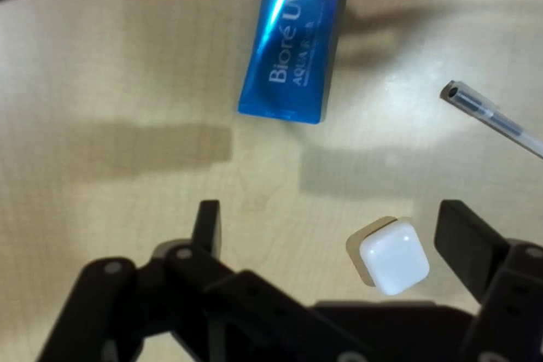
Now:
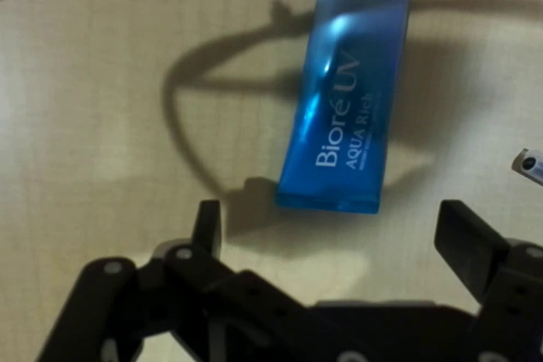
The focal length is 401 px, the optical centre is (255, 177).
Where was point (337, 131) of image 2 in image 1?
[285, 53]
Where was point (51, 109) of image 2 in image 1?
[65, 26]
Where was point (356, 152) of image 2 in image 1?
[301, 71]
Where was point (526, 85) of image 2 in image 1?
[454, 24]
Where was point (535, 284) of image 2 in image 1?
on the gripper
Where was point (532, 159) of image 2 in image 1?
[455, 89]
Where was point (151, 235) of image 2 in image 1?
[141, 131]
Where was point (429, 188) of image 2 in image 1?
[367, 108]
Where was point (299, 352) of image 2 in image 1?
on the gripper
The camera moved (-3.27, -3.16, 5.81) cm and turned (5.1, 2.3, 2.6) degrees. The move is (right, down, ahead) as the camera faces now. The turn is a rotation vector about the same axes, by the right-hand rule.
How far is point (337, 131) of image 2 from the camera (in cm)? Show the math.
Match in image 1: (285, 53)
Lens distortion: small
With the camera's turn undone = (285, 53) rotated by (-5.1, -2.3, -2.6) degrees = (264, 91)
Disparity in x = 264 - 337 = -73 px
Pixels from centre = 264 - 255 = 9 px
Depth = (focal length * move right - pixels from centre * move ahead) / disparity = (401 * (-3.27) - 9 * 5.81) / (-73) = (-1311.27 - 52.29) / (-73) = -1363.56 / (-73) = 18.7 cm
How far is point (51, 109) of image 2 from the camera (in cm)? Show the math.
Match in image 1: (65, 26)
Lens distortion: small
With the camera's turn undone = (65, 26) rotated by (-5.1, -2.3, -2.6) degrees = (45, 72)
Disparity in y = 72 - 109 = -37 px
Pixels from centre = 72 - 177 = -105 px
Depth = (focal length * move down - pixels from centre * move ahead) / disparity = (401 * (-3.16) - (-105) * 5.81) / (-37) = (-1267.16 - (-610.05)) / (-37) = -657.11 / (-37) = 17.8 cm
